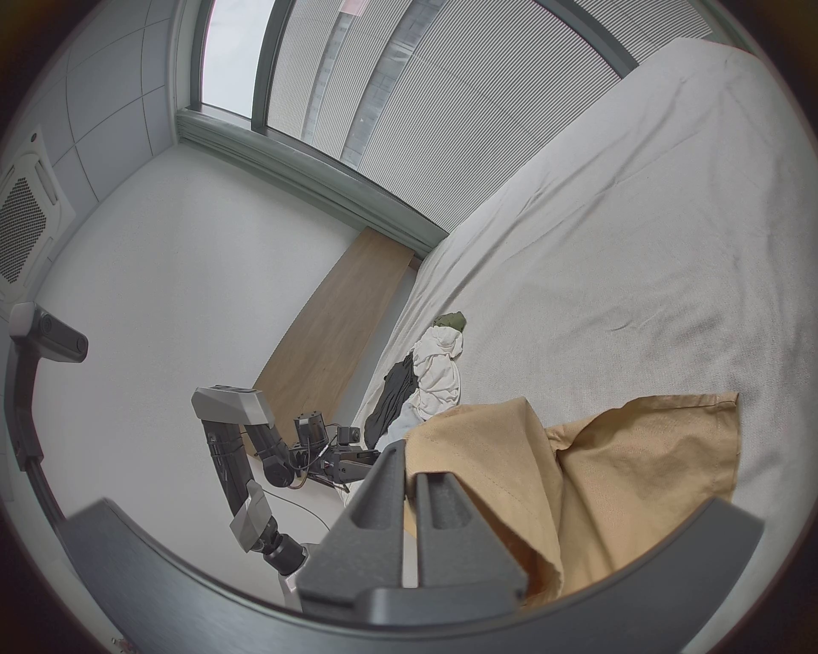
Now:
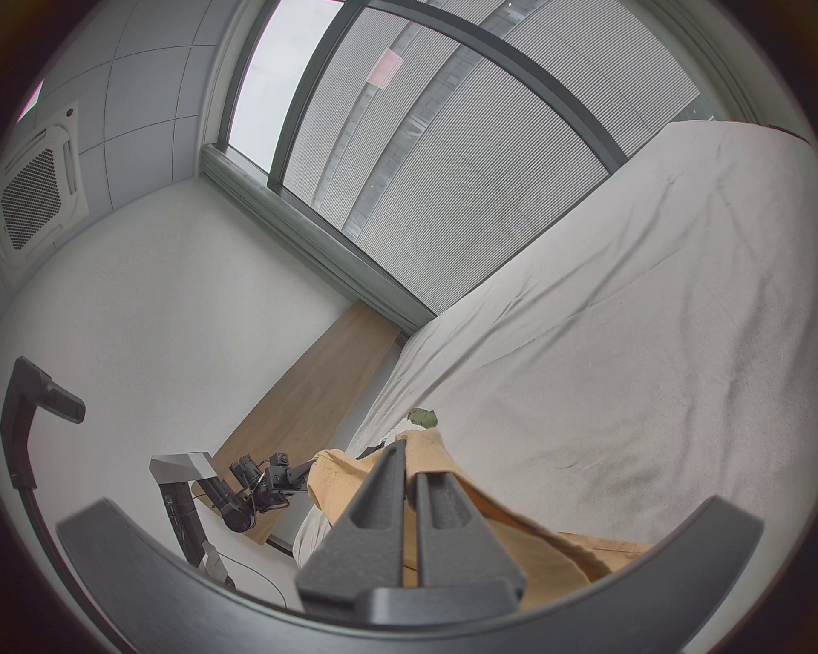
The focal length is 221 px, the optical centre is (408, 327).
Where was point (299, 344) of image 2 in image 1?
[312, 279]
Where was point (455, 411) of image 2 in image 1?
[485, 306]
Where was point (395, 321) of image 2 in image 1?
[407, 244]
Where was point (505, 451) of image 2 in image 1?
[546, 327]
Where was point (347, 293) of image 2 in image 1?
[354, 222]
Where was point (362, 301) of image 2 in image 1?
[371, 227]
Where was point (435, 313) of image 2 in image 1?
[447, 231]
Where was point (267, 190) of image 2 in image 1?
[252, 133]
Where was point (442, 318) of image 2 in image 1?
[457, 232]
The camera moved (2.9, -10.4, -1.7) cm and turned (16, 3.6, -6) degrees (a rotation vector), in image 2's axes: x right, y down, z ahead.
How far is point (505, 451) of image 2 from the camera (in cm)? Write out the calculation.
Same point in image 1: (546, 327)
Lens distortion: too large to triangulate
Depth by eye ≈ 34.1 cm
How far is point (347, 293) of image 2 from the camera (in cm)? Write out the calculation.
Same point in image 1: (354, 222)
Lens distortion: small
Corrected for the turn = (354, 222) rotated by (-16, -3.6, 6) degrees = (352, 284)
Parallax in y = 284 - 293 = -9 px, too small to triangulate
Depth by eye ≈ 160.0 cm
